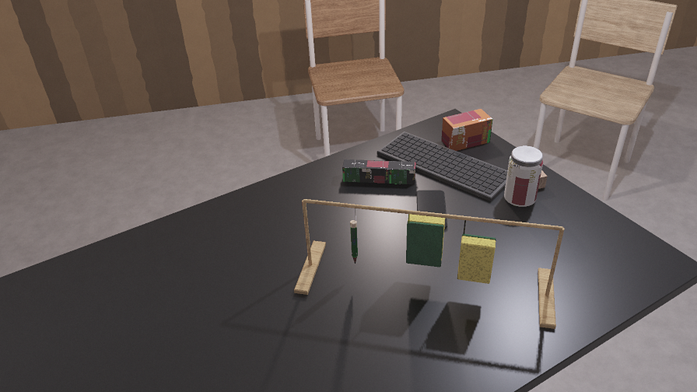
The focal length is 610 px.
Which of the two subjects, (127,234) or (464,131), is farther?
(464,131)

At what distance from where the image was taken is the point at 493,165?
5.360 ft

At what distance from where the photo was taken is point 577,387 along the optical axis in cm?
219.1

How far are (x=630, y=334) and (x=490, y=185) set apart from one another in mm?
1220

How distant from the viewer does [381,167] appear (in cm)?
158.8

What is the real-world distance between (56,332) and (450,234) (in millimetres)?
877

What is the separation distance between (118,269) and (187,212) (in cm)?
23.0

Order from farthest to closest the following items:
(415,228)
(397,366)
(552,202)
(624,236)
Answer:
1. (552,202)
2. (624,236)
3. (415,228)
4. (397,366)

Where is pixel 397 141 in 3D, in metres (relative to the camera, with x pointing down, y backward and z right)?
(-0.156, -1.739, 0.140)

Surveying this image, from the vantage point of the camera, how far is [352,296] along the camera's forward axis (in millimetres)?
1299

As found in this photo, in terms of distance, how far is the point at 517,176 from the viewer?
1459mm

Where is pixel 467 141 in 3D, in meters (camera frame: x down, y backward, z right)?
(-0.151, -1.714, 0.331)

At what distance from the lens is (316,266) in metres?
1.36

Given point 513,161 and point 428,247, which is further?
point 513,161

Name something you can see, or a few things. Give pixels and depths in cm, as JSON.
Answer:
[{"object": "box", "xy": [379, 171], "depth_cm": 159.0}, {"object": "jar", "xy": [523, 176], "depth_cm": 145.0}, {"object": "sponge", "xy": [476, 258], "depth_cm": 120.7}]

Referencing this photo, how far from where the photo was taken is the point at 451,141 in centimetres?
170.0

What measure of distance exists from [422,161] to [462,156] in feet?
0.37

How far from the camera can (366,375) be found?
1.14 metres
